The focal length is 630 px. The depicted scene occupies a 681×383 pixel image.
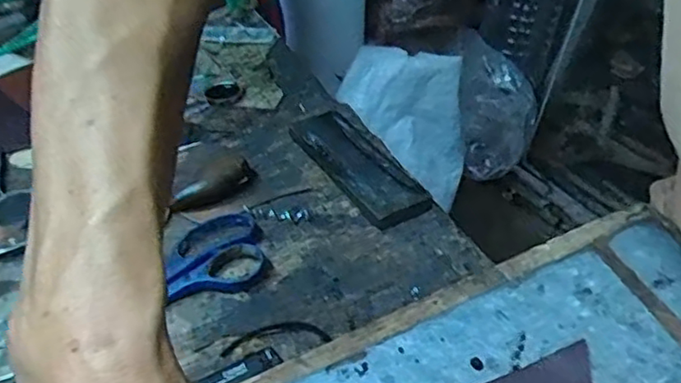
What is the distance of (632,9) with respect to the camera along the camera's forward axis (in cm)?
168.4

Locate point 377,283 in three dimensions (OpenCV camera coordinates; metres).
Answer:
(0.026, 0.066, 0.454)

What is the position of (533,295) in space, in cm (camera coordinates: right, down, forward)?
(12.1, 6.5, 39.8)

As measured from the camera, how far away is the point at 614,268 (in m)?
0.41

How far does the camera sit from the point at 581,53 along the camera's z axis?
1718 millimetres

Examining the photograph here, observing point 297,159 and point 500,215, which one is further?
point 500,215

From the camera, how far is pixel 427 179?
1.18m

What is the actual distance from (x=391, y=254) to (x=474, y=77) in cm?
121.6

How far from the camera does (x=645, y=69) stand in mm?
1695

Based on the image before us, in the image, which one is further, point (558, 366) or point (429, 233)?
point (429, 233)

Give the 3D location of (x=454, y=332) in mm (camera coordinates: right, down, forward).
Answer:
(69, 86, 386)

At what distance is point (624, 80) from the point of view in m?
1.71

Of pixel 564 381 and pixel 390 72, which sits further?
pixel 390 72

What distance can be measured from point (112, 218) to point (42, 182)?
3.5 centimetres

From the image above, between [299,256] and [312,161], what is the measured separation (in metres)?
0.11

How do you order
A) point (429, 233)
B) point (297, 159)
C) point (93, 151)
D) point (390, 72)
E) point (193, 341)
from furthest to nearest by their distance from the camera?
point (390, 72), point (297, 159), point (429, 233), point (193, 341), point (93, 151)

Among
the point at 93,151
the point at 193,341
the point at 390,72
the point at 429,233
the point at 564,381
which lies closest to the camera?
the point at 93,151

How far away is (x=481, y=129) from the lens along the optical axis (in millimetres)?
1608

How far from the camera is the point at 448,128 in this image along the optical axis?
1.13 meters

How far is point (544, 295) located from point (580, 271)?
0.03 m

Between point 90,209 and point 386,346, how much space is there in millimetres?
221

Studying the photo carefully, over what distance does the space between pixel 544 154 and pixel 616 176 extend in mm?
190

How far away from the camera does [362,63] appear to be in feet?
3.54
